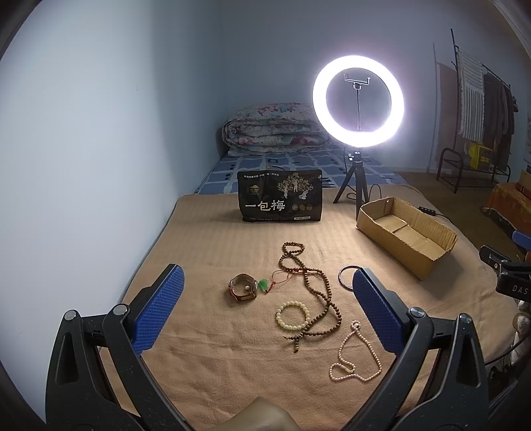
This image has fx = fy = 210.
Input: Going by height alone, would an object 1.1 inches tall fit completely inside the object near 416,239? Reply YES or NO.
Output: YES.
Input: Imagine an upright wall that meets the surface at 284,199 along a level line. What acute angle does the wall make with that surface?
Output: 16 degrees.
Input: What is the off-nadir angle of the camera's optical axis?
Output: 59 degrees.
